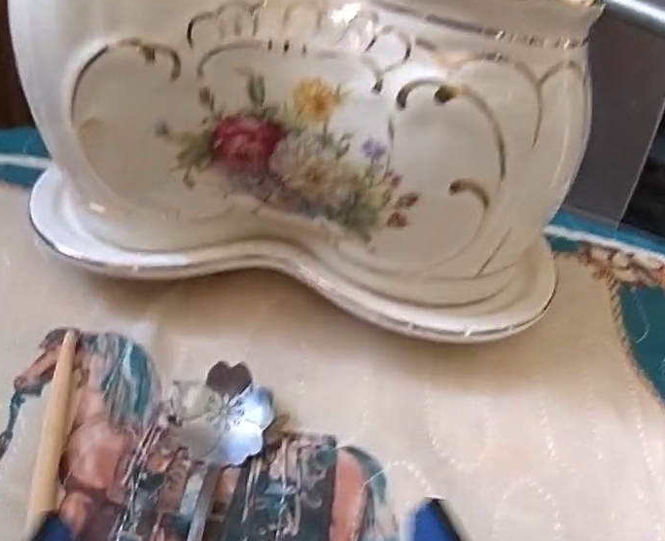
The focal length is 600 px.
<question>The spot at pixel x=56, y=4 vs the spot at pixel x=228, y=176, which is nearer the lens?</question>
<answer>the spot at pixel x=56, y=4</answer>
<question>The spot at pixel x=256, y=288 vs the spot at pixel x=53, y=75, which is nearer the lens?</question>
<answer>the spot at pixel x=53, y=75</answer>
<question>Tell me the distance between the spot at pixel x=143, y=430 and the spot at pixel x=250, y=58. Give it in metres.</question>
<answer>about 0.101 m</answer>
<question>Camera distance of the spot at pixel x=143, y=430, in metres?</question>
<answer>about 0.151 m</answer>
<question>What's the z-distance of the spot at pixel x=260, y=170 from the camera, in metres?</question>
<answer>about 0.161 m</answer>
<question>Any idea how far the spot at pixel x=256, y=288 is from the spot at pixel x=56, y=4, in metres?</question>
<answer>about 0.112 m</answer>
<question>Need depth of the spot at pixel x=250, y=58 from the camera. Give it in metres.</question>
<answer>about 0.140 m</answer>
<question>How far is the spot at pixel x=228, y=176 located from the spot at pixel x=260, y=170, in metres?</question>
<answer>about 0.009 m</answer>
